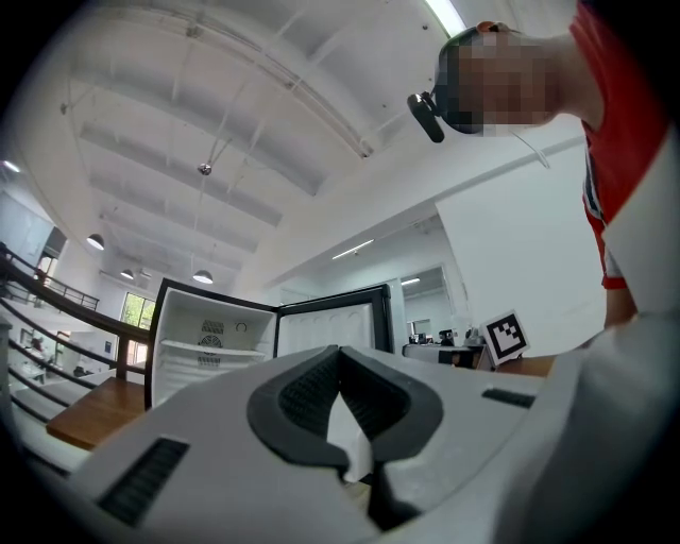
Camera distance of the open fridge at (208, 339)? Roughly is fine. 0.5 m.
For this photo, is point (200, 266) or point (278, 302) closer to the camera? Point (278, 302).
So how far away from us is point (255, 358) in this picture? Roughly is fine. 0.6 m.
